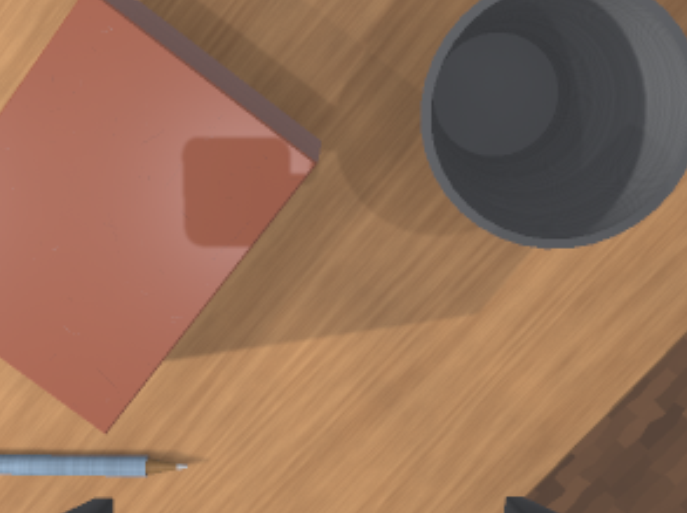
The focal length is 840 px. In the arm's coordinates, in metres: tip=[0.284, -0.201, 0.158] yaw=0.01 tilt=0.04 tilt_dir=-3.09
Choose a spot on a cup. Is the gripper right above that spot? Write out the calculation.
Cup: pixel (561, 108)
Where the gripper would land: (325, 241)
Gap right in the image ≈ 0.096 m
Gap up in the image ≈ 0.057 m
Image right, in the arm's axes = (cos(yaw), sin(yaw)) = (cos(0.01), sin(0.01)) = (1.000, 0.010)
Image up, in the arm's axes = (-sin(yaw), cos(yaw)) = (-0.010, 1.000)
Move = gap right × image right + gap up × image up = 0.096 × (1.000, 0.010) + 0.057 × (-0.010, 1.000) = (0.095, 0.058) m
Target = tip + move = (0.284, -0.201) + (0.095, 0.058) = (0.379, -0.143) m
Length of the move = √(0.095² + 0.058²) = 0.111 m
Lined up (within 0.02 m)? 0.111 ≥ 0.02, so no
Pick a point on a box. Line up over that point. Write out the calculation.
Box: pixel (106, 204)
Where the gripper would land: (325, 241)
Gap right in the image ≈ -0.076 m
Gap up in the image ≈ 0.030 m
Image right, in the arm's axes = (cos(yaw), sin(yaw)) = (cos(0.01), sin(0.01)) = (1.000, 0.010)
Image up, in the arm's axes = (-sin(yaw), cos(yaw)) = (-0.010, 1.000)
Move = gap right × image right + gap up × image up = -0.076 × (1.000, 0.010) + 0.030 × (-0.010, 1.000) = (-0.076, 0.029) m
Target = tip + move = (0.284, -0.201) + (-0.076, 0.029) = (0.208, -0.172) m
Length of the move = √((-0.076)² + 0.029²) = 0.081 m
Lined up before moving (within 0.02 m)? 0.081 ≥ 0.02, so no
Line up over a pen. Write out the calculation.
Pen: pixel (38, 464)
Where the gripper would land: (325, 241)
Gap right in the image ≈ -0.131 m
Gap up in the image ≈ -0.102 m
Image right, in the arm's axes = (cos(yaw), sin(yaw)) = (cos(0.01), sin(0.01)) = (1.000, 0.010)
Image up, in the arm's axes = (-sin(yaw), cos(yaw)) = (-0.010, 1.000)
Move = gap right × image right + gap up × image up = -0.131 × (1.000, 0.010) + (-0.102) × (-0.010, 1.000) = (-0.130, -0.103) m
Target = tip + move = (0.284, -0.201) + (-0.130, -0.103) = (0.154, -0.304) m
Length of the move = √((-0.130)² + (-0.103)²) = 0.166 m
Lined up before moving (within 0.02 m)? 0.166 ≥ 0.02, so no
